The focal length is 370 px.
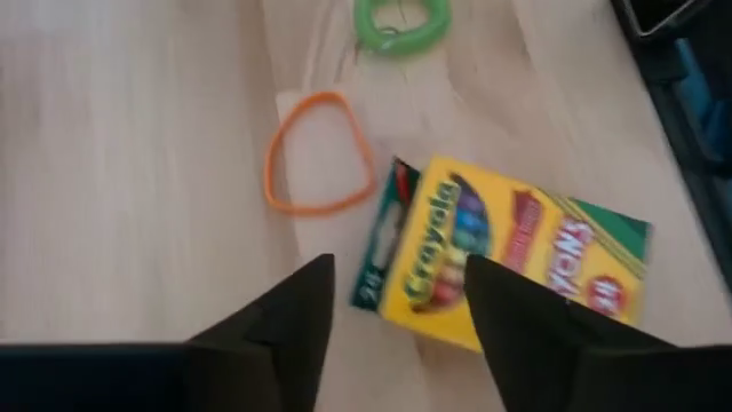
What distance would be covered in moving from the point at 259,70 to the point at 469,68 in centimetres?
11.2

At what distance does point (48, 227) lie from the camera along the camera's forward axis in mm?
174

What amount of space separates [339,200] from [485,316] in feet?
0.336

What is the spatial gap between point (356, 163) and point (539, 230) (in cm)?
8.9

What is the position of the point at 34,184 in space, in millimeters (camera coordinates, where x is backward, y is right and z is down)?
(-178, -163, -12)

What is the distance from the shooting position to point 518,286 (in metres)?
0.081

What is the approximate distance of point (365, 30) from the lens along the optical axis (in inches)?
7.66

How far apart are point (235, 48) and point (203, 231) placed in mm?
100

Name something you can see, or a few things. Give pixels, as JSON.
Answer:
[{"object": "orange rubber band", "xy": [321, 155]}]

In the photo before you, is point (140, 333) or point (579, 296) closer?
point (579, 296)

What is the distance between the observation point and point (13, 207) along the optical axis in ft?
0.576

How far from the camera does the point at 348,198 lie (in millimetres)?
179

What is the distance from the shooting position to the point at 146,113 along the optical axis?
18.8 cm

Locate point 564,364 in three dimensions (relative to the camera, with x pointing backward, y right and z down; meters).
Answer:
(-0.061, 0.033, 0.026)

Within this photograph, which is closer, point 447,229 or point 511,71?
point 447,229

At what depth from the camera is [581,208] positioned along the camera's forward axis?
15.2 cm

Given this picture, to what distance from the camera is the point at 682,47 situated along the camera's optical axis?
186 mm

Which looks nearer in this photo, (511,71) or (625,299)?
(625,299)
